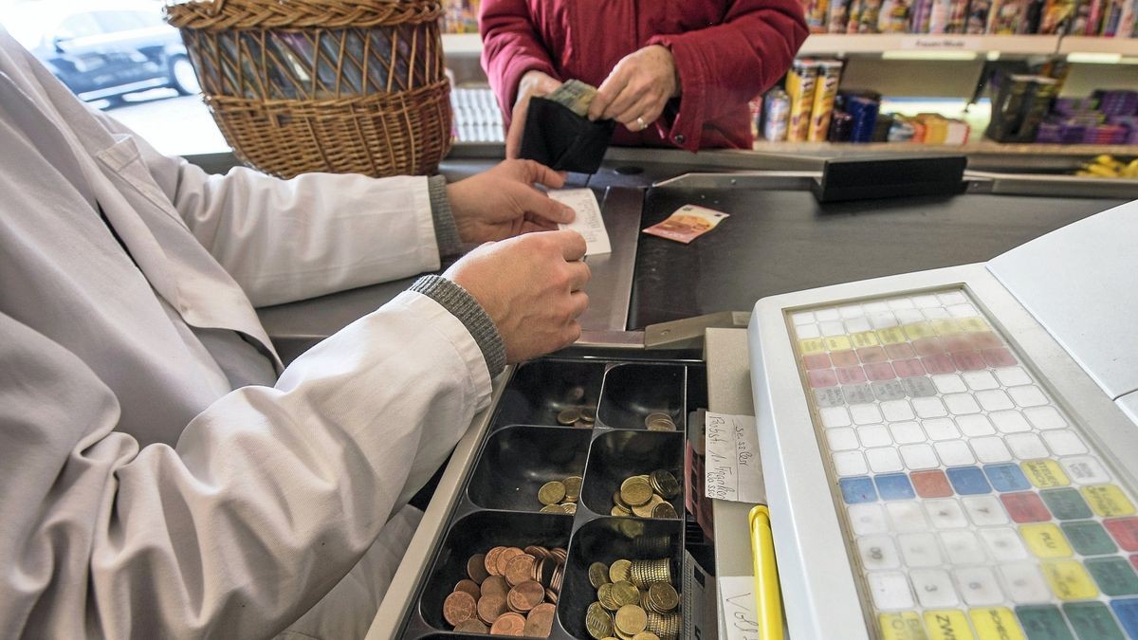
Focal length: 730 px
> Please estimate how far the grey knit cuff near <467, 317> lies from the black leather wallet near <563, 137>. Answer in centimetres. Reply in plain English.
Estimated: 43.8 cm.
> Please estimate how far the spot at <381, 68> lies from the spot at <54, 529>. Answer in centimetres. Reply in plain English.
Estimated: 55.5 cm.
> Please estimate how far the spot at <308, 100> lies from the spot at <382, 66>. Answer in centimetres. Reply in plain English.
Estimated: 8.4 cm.
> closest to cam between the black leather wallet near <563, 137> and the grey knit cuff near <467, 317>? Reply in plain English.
Closer: the grey knit cuff
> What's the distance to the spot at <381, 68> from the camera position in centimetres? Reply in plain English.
I'd estimate 76.6 cm.
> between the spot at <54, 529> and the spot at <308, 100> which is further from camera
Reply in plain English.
My answer is the spot at <308, 100>.
